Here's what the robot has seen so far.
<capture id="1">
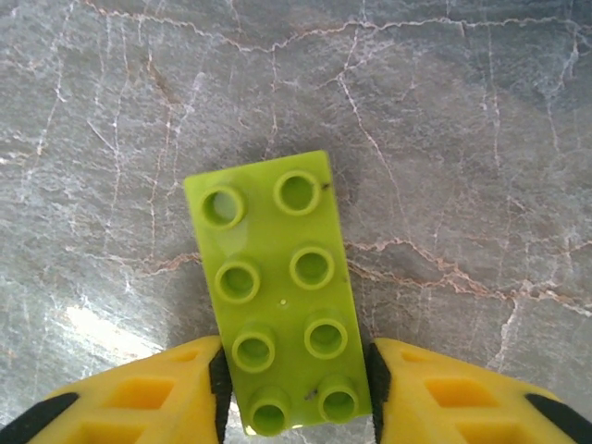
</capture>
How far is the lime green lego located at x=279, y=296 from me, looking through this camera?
About 0.081 meters from the camera.
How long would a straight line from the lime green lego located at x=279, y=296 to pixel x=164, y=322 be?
0.033 meters or so.
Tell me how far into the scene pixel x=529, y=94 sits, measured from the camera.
I'd say 0.085 meters.
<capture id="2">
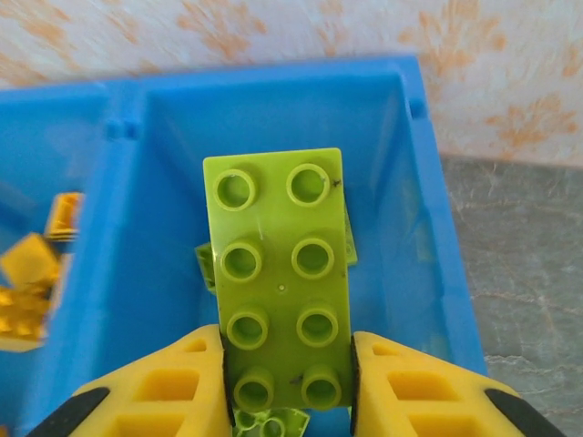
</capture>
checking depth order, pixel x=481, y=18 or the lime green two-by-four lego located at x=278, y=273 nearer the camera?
The lime green two-by-four lego located at x=278, y=273 is nearer the lens.
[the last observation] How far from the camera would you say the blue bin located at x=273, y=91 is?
0.189 meters from the camera.
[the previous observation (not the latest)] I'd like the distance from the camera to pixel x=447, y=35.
Pixel x=447, y=35 sits about 0.083 meters away.
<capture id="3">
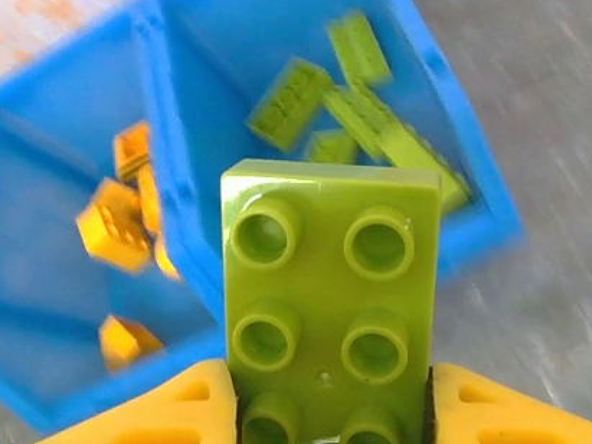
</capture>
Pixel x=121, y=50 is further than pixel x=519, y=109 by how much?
Something like 0.054 meters.
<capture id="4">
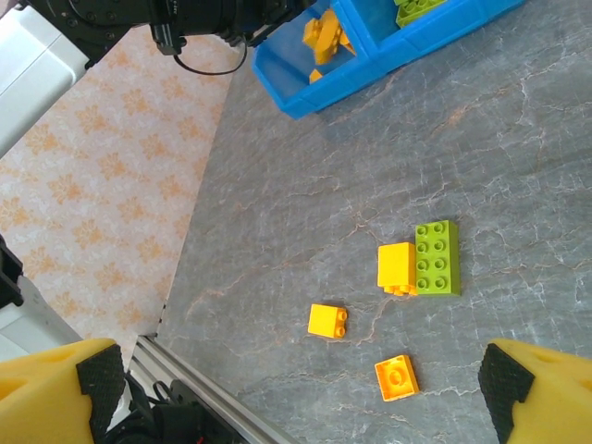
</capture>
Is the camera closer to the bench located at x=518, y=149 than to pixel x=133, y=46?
yes
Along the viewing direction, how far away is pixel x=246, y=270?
Close to 0.548 meters.
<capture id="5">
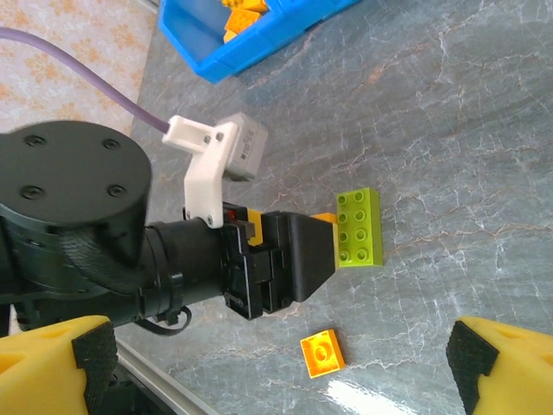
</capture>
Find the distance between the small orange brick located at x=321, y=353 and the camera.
0.288 meters or so.
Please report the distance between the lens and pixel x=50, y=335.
0.078 meters, roughly.
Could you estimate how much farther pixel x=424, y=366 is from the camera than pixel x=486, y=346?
0.165 meters.
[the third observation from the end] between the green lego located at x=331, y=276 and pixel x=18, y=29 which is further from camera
That would be pixel x=18, y=29.
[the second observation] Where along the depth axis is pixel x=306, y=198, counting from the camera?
Pixel x=306, y=198 sits about 0.081 meters away.
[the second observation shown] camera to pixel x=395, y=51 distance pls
It's roughly 0.220 meters from the lens.
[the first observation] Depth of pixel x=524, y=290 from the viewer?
Around 0.092 meters.
